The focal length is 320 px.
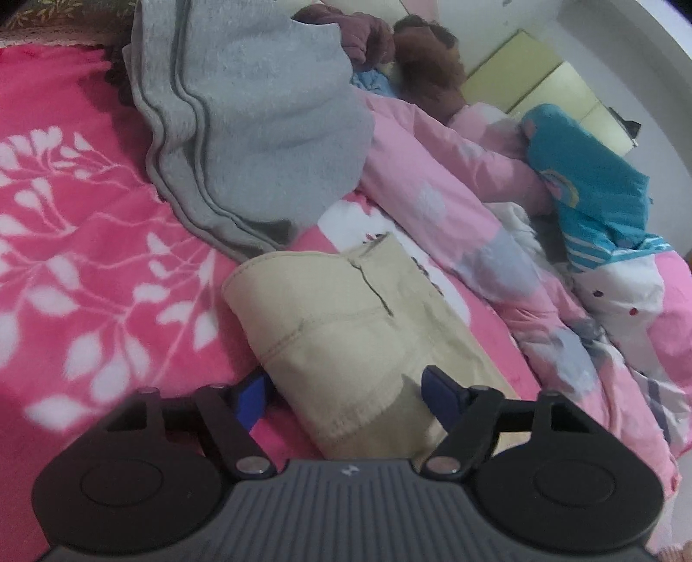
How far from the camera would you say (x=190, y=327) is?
0.14m

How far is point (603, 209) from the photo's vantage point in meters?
0.49

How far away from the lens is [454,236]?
0.42 metres

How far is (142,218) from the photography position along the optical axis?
14.3 cm

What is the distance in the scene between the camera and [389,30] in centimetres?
57.2

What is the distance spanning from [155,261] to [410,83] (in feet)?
2.69

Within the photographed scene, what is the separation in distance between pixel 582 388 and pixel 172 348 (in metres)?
0.60

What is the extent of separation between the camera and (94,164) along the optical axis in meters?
0.13

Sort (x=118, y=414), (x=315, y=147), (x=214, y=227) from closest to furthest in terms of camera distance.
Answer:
(x=118, y=414)
(x=214, y=227)
(x=315, y=147)

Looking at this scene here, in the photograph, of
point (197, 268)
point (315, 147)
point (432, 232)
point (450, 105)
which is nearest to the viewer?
point (197, 268)

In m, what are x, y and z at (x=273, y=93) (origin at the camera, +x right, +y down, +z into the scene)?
(-0.057, -0.152, 0.204)

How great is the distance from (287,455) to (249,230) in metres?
0.14

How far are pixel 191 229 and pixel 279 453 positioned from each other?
0.13m

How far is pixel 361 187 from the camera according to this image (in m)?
0.38

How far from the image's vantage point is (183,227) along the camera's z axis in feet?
0.56

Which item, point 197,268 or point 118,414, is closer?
point 118,414

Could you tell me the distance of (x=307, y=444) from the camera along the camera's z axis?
0.13 meters

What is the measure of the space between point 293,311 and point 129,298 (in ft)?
0.24

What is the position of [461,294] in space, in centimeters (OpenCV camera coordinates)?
(15.9, -0.3, 43.7)

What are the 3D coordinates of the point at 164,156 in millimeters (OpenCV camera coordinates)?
(-113, -85, 161)

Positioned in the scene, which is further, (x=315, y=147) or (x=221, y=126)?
(x=315, y=147)

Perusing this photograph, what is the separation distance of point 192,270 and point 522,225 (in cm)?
62.4
